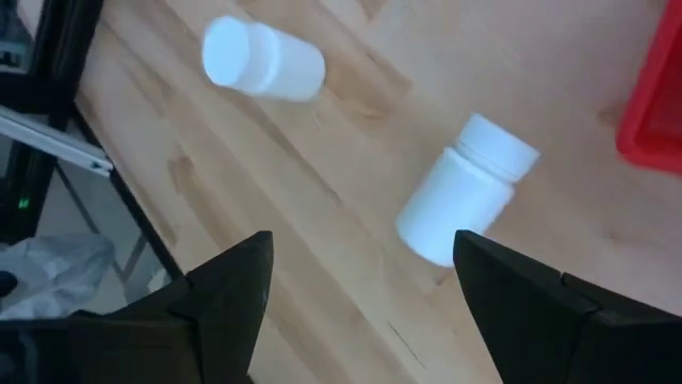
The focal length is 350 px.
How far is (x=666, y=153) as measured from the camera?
0.357ft

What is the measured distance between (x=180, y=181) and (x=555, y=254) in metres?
0.302

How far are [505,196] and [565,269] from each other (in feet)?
0.183

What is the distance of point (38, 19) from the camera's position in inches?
16.45

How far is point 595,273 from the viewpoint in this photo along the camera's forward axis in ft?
0.549

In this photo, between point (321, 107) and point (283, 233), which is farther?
point (283, 233)

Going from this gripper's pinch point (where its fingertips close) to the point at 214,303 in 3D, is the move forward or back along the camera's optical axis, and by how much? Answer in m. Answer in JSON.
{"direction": "back", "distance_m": 0.044}

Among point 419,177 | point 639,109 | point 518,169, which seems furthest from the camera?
point 419,177

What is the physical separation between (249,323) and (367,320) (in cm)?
16.8

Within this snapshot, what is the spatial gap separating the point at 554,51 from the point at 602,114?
0.122 ft

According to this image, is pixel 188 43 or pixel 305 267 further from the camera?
pixel 188 43

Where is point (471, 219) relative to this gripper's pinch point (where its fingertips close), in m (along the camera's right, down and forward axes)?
(0.051, -0.005, 0.051)

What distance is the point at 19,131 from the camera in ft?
1.168

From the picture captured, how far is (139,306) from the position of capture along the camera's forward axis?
0.061 metres

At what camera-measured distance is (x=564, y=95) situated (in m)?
0.166

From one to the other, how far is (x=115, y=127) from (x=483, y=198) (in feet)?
1.263

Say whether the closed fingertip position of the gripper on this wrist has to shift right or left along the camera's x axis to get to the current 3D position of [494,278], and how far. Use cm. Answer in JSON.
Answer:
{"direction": "right", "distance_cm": 2.8}

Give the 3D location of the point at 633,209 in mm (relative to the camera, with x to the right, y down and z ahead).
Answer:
(135, 9, 157)

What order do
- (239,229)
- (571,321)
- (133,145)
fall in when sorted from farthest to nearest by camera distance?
(133,145) → (239,229) → (571,321)

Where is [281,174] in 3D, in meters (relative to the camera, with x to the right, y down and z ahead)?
(-0.043, -0.012, 0.262)

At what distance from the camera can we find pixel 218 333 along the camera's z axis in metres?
0.067

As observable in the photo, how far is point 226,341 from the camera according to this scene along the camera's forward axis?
7.1 centimetres

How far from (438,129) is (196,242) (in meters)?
0.242

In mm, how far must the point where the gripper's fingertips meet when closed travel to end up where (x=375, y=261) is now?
124

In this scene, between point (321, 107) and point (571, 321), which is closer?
point (571, 321)

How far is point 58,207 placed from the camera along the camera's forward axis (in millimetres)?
474

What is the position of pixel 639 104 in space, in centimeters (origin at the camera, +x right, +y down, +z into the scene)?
(9.6, -2.7, 11.0)
